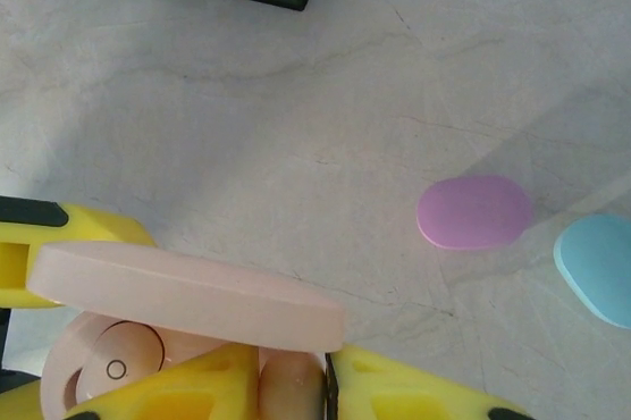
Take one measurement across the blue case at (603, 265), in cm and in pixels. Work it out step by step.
Actual span ~ 5.3 cm
Endpoints: (603, 213), (603, 320)
Span in pixels = 320 - 213 = 107 px
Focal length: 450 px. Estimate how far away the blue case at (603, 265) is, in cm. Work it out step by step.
Depth = focal length * actual span / span in pixels = 450 * 5.3 / 107 = 22.3 cm
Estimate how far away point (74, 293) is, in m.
0.069
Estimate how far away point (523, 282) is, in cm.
25.3
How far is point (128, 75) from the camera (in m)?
0.384
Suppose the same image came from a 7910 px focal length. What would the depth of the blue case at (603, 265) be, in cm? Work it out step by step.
Depth = focal length * actual span / span in pixels = 7910 * 5.3 / 107 = 391.8 cm
